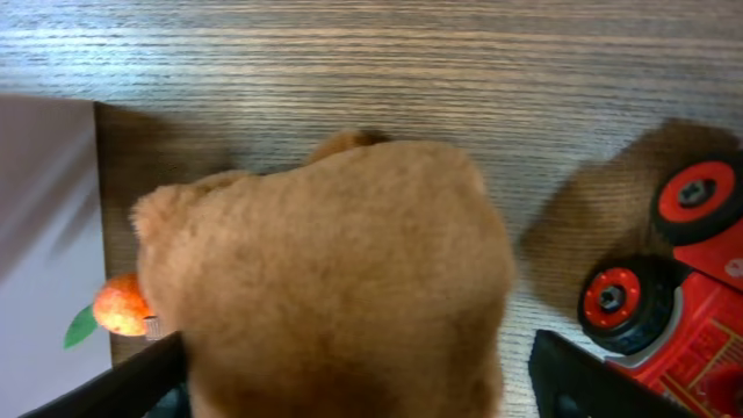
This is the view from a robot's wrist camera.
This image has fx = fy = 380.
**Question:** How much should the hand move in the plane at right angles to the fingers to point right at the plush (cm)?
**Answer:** left 0.9 / up 2.5

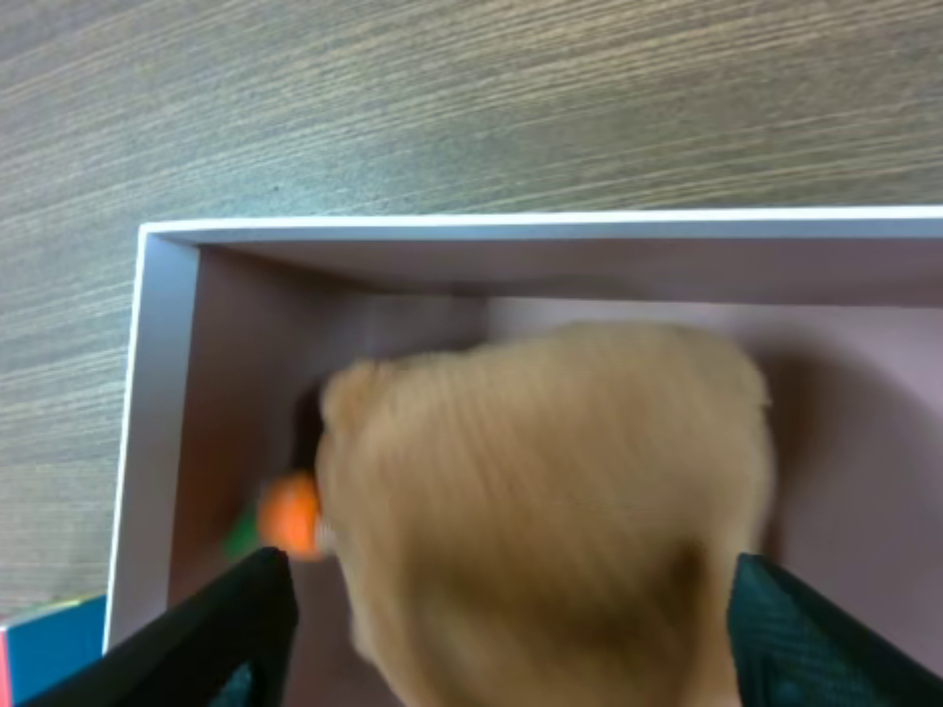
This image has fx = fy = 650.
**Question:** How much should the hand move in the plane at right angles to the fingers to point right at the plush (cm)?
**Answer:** right 0.6 / up 0.2

